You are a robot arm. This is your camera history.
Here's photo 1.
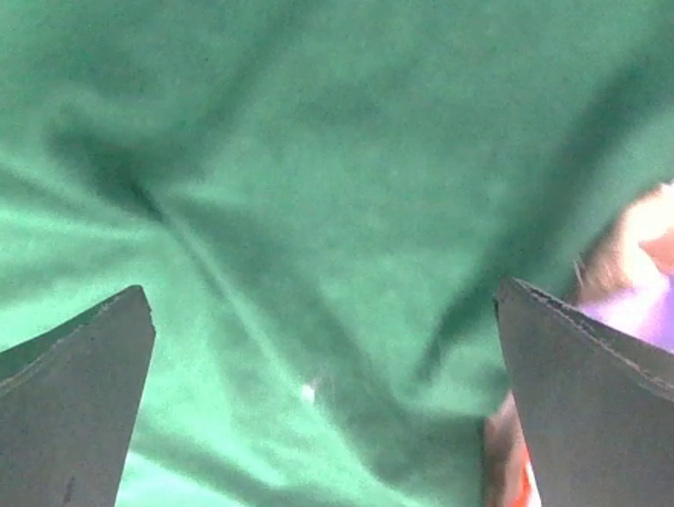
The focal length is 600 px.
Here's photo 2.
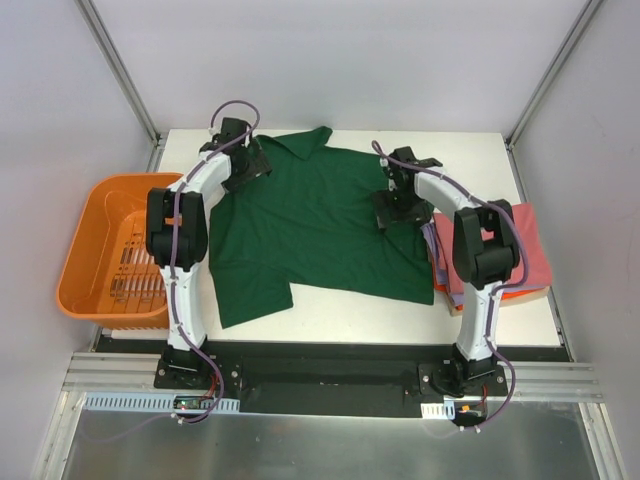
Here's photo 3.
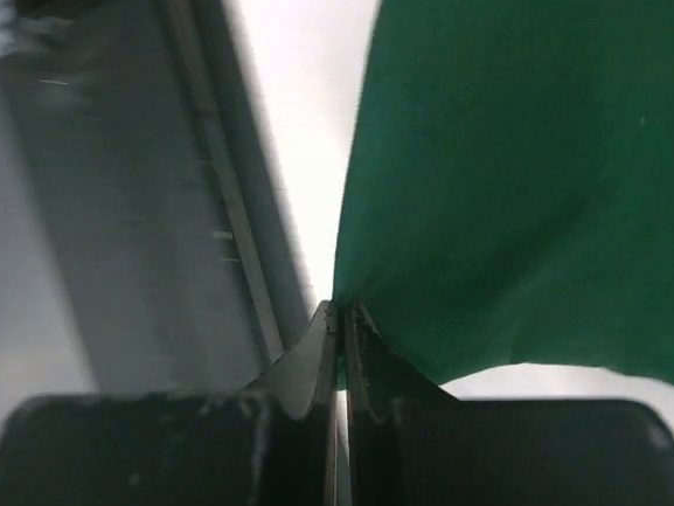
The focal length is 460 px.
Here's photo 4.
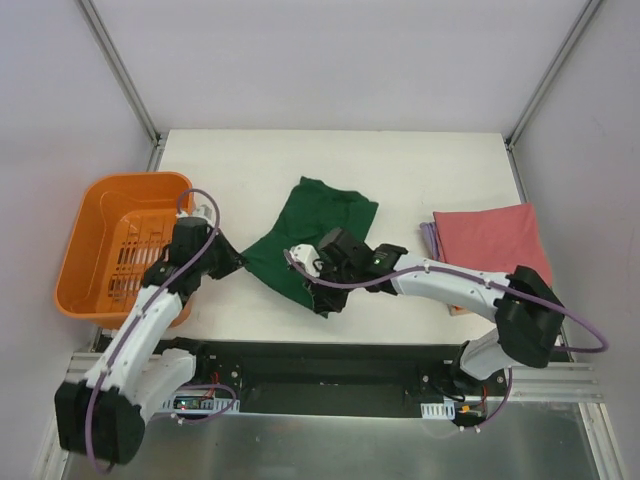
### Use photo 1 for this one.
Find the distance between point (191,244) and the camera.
0.172 m.

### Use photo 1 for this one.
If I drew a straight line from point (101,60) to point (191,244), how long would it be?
0.057 m.

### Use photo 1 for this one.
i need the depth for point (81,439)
0.108 m.

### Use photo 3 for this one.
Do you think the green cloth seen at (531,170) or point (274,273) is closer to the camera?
The green cloth seen at (531,170).

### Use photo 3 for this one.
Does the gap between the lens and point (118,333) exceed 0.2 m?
Yep.

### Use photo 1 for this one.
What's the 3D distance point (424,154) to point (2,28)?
0.105 m.

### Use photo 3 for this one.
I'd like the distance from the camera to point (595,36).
0.184 m.

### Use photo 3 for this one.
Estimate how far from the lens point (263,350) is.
0.261 m.

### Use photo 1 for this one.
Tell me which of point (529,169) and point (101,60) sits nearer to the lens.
Point (101,60).

